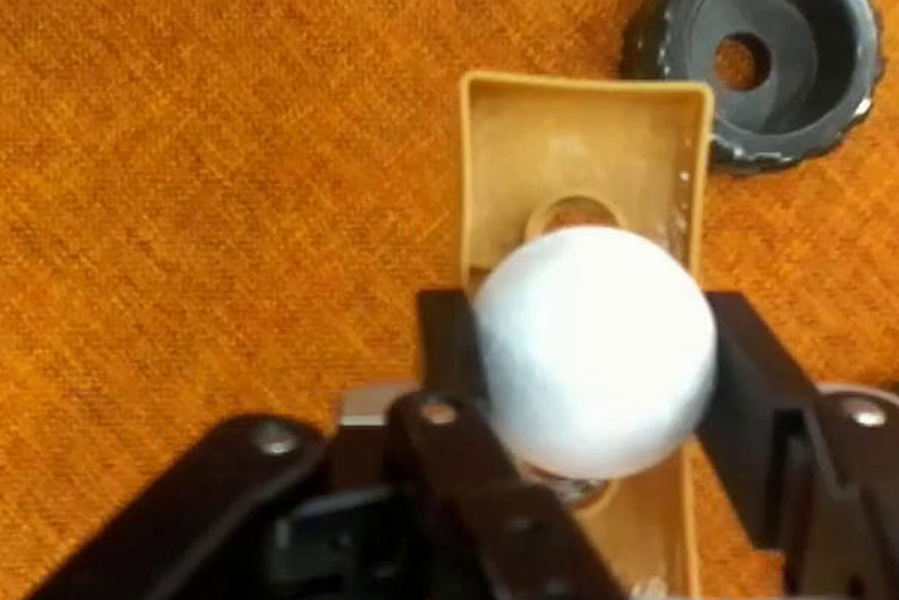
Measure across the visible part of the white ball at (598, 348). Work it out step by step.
True size ≈ 3.5 cm
Endpoints: (580, 228), (618, 475)
Apparent size = √((618 − 580)² + (475 − 228)²) = 250 px
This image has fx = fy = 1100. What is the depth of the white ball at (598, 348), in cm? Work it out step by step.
Distance from the camera = focal length × true size ÷ apparent size = 1100 × 3.5 ÷ 250 = 15.4 cm
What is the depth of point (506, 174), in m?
0.190
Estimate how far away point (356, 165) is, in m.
0.297
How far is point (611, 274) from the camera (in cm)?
15.4
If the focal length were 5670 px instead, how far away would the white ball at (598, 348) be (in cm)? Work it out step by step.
Distance from the camera = focal length × true size ÷ apparent size = 5670 × 3.5 ÷ 250 = 79.4 cm
